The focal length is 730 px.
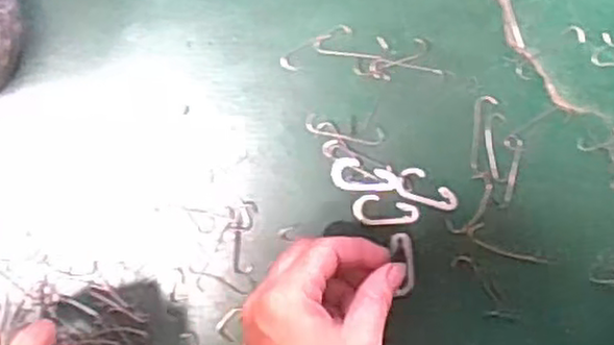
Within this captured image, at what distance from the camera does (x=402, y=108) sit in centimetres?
41.8

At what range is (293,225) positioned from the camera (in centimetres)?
43.3

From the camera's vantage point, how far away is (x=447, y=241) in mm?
420

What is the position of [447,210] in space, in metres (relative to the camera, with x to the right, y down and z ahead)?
(0.082, 0.022, 0.418)

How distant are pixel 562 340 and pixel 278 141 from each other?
20.1 centimetres

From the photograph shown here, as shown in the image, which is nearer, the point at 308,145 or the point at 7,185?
the point at 308,145

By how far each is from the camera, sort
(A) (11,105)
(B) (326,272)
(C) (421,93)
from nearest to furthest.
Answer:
(B) (326,272), (C) (421,93), (A) (11,105)

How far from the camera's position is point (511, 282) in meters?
0.42

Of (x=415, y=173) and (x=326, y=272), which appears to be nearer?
(x=326, y=272)

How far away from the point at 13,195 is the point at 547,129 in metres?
0.33

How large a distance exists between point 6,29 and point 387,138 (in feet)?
0.75

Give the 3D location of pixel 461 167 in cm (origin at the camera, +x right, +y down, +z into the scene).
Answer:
(8.9, -0.3, 41.4)

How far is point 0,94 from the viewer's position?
45.5 centimetres

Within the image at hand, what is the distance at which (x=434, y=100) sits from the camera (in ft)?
1.36

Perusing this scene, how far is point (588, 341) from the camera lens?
16.20 inches

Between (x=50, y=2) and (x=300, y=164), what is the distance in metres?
0.18

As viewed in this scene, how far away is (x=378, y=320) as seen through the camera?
0.37 meters

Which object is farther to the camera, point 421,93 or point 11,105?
point 11,105

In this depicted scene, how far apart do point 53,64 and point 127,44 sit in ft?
0.15

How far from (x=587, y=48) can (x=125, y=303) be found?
0.31 meters

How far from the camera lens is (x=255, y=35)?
43.1 cm

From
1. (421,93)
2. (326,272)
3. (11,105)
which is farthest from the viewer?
(11,105)

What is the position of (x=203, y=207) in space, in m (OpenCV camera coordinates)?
(-0.060, 0.021, 0.441)
